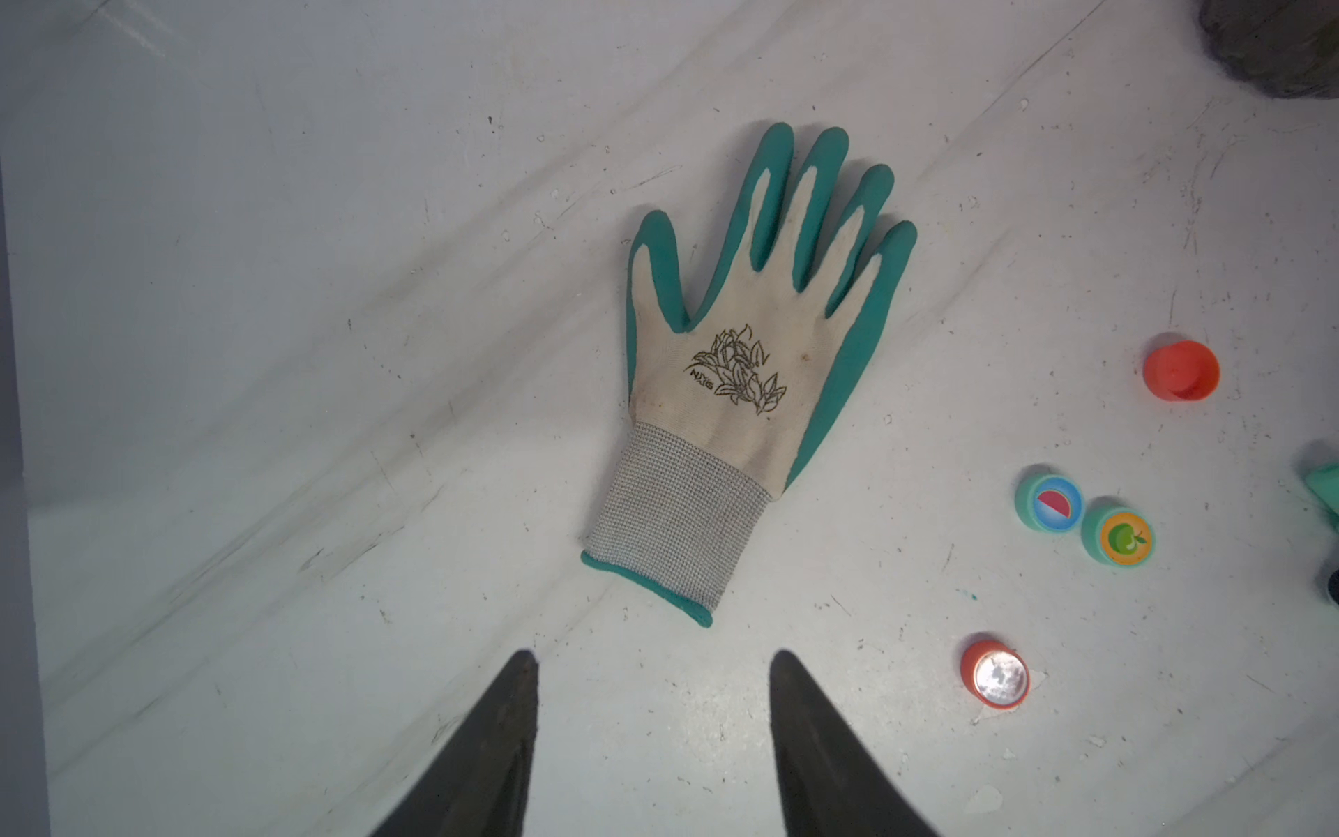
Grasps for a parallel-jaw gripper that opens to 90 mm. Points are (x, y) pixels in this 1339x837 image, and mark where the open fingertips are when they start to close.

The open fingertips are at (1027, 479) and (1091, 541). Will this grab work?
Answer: No

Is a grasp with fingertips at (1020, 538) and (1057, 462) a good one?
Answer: Yes

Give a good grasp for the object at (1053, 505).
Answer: [[1029, 559], [1059, 449]]

